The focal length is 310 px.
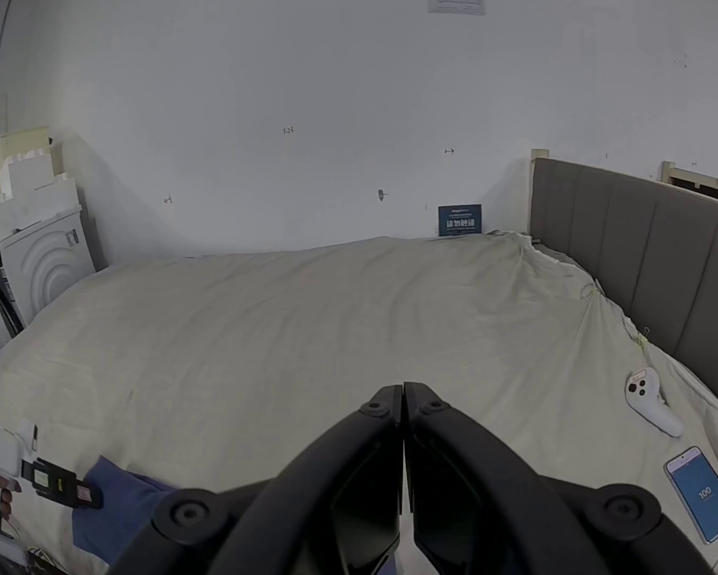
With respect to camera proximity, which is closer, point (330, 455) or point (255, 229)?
point (330, 455)

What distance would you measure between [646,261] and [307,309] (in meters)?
0.768

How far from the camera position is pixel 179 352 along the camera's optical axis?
0.621 meters

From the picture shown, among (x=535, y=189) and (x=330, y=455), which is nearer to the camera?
(x=330, y=455)

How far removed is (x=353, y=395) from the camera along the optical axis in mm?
490

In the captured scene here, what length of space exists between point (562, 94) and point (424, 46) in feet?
1.943

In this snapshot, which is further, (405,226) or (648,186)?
(405,226)

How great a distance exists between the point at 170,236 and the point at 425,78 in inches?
51.74

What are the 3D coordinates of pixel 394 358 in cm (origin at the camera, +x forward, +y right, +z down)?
(55.3, 6.2, 13.1)

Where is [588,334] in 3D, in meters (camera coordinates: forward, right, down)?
(0.468, 0.430, 0.103)

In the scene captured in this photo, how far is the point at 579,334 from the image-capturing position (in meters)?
0.477

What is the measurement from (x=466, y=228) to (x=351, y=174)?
51.1 cm

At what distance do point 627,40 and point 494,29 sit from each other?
69.7 cm

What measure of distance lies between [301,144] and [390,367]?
0.910 meters

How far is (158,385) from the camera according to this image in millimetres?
529

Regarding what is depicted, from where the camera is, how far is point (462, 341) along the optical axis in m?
0.558

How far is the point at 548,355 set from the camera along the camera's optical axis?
0.464 m

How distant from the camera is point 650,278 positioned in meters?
0.405

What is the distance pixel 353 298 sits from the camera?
30.37 inches

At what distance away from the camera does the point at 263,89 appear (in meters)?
0.982

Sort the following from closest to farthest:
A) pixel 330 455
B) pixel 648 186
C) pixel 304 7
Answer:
pixel 330 455 → pixel 648 186 → pixel 304 7

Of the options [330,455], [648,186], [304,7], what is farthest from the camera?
[304,7]

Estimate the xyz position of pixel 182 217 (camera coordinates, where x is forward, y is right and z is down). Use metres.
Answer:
(1.249, -0.821, -0.294)
